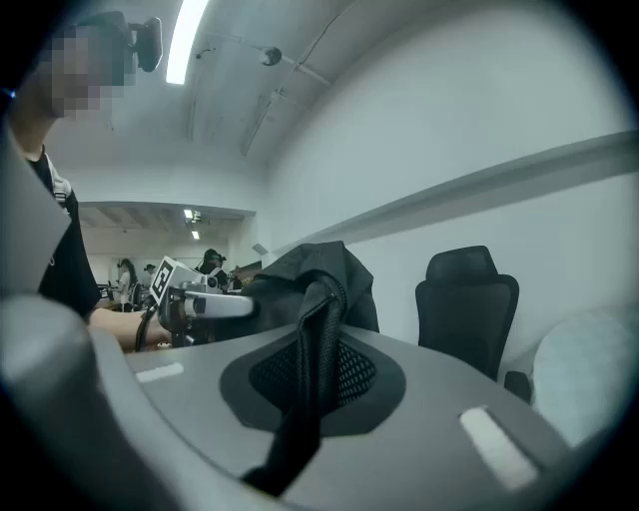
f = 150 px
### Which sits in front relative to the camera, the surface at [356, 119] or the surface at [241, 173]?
The surface at [356, 119], by the look of it.

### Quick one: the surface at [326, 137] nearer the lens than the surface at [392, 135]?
no

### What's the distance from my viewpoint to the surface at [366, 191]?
The camera is 95 cm from the surface at [366, 191].

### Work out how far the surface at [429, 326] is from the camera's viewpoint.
68 cm, roughly.

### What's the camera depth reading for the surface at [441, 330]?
The surface at [441, 330] sits about 62 cm away.

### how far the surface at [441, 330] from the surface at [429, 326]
Just about 7 cm.

